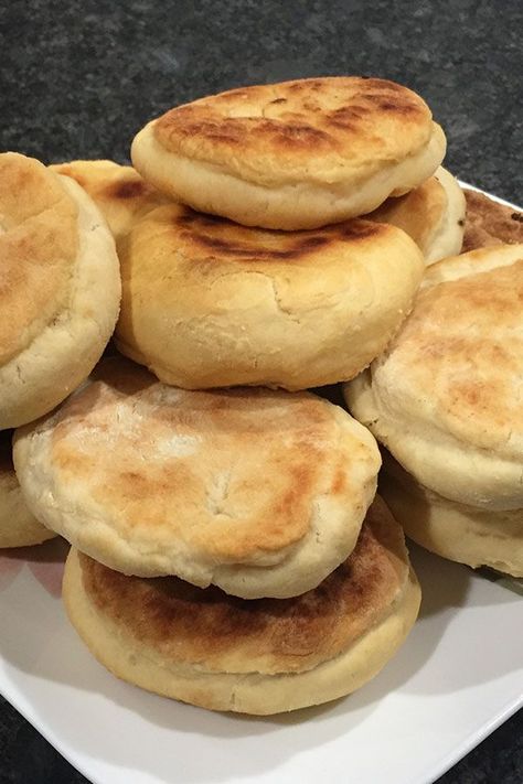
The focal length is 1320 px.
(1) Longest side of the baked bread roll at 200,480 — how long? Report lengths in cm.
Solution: 10.0 cm
